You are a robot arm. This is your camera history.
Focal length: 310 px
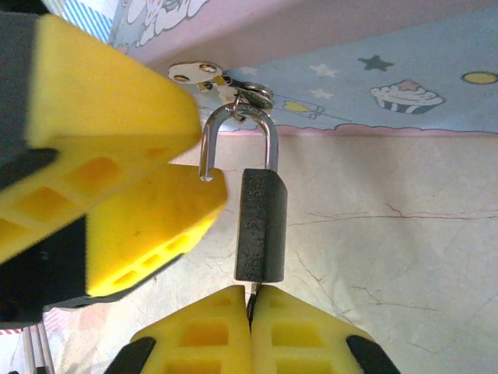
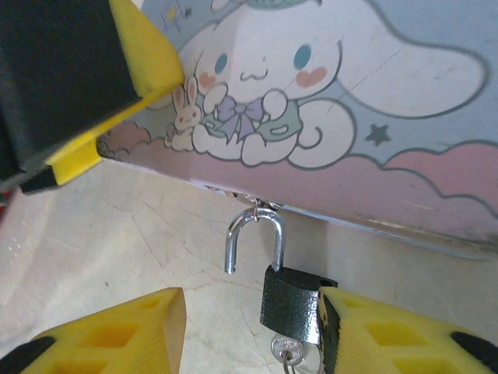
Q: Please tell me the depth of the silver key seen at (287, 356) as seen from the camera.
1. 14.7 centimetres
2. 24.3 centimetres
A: 1.
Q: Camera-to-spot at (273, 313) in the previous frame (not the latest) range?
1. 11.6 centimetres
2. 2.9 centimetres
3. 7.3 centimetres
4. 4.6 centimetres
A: 3.
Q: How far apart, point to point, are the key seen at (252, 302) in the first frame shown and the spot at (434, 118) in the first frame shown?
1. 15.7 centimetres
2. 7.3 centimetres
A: 2.
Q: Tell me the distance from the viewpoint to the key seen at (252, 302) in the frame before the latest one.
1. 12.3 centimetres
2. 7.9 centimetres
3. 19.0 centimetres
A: 2.
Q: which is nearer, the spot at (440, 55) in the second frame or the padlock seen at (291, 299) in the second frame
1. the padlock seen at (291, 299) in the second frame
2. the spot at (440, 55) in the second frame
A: 2.
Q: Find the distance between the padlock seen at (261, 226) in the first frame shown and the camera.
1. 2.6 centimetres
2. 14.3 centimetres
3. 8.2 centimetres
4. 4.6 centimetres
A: 3.
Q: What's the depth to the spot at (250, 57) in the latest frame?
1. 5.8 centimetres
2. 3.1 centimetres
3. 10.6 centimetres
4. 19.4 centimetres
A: 3.
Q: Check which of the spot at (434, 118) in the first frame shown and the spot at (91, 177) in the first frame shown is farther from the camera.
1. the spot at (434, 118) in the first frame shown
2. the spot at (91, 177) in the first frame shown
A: 1.
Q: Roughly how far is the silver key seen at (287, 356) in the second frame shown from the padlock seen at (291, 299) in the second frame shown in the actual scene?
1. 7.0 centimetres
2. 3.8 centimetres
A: 2.
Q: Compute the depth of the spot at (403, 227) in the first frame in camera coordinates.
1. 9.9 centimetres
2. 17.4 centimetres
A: 1.
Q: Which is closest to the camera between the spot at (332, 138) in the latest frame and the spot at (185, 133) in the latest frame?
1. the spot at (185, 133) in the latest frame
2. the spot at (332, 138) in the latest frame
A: 2.
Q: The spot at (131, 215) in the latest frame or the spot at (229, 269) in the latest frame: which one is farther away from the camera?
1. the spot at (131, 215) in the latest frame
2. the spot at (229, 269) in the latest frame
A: 1.
